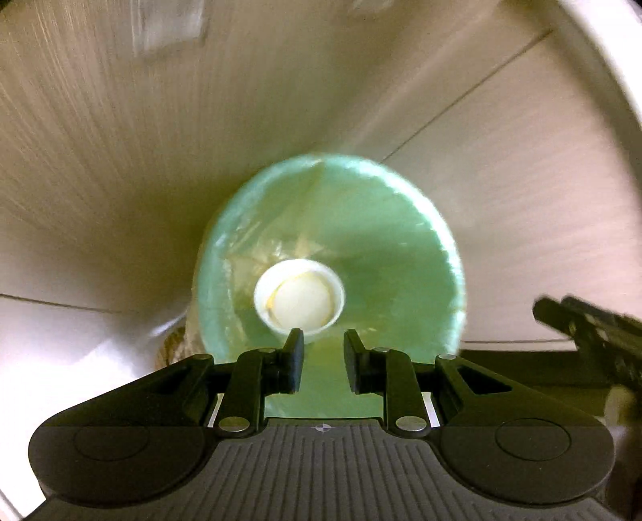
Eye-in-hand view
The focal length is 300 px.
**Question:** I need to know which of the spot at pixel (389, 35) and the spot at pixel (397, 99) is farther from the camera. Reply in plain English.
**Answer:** Depth comparison of the spot at pixel (389, 35) and the spot at pixel (397, 99): the farther is the spot at pixel (397, 99).

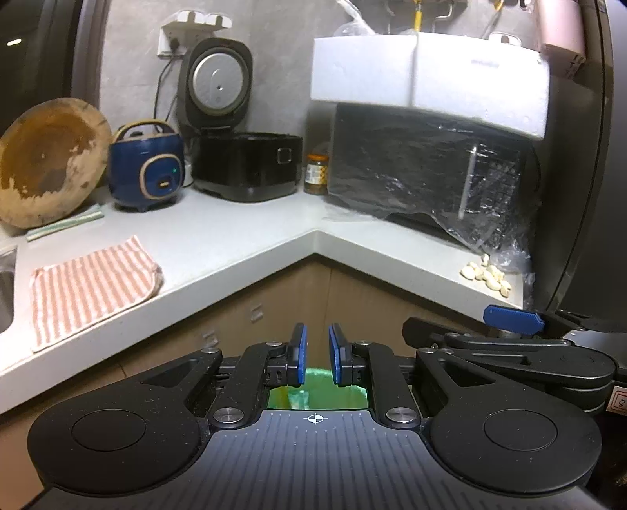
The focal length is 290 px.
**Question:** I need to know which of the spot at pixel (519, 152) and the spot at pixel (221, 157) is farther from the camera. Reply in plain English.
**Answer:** Depth comparison of the spot at pixel (519, 152) and the spot at pixel (221, 157): the farther is the spot at pixel (221, 157).

